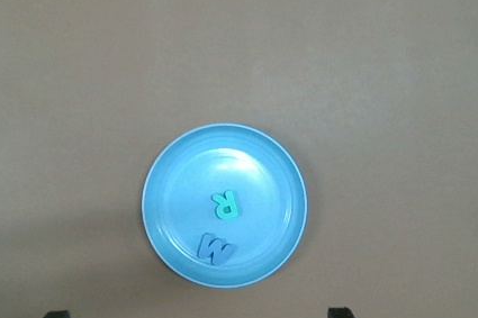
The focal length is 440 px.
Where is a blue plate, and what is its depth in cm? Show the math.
Pixel: (223, 194)
Endpoints: (166, 148), (282, 264)
Size in the image = √((282 - 166)² + (264 - 148)²) = 164 px
True size ≈ 19.8 cm
Distance from the camera = focal length · true size / size in the image = 440 · 19.8 / 164 = 53.1 cm
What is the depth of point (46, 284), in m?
0.550
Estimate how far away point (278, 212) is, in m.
0.538
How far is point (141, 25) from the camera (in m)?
0.545
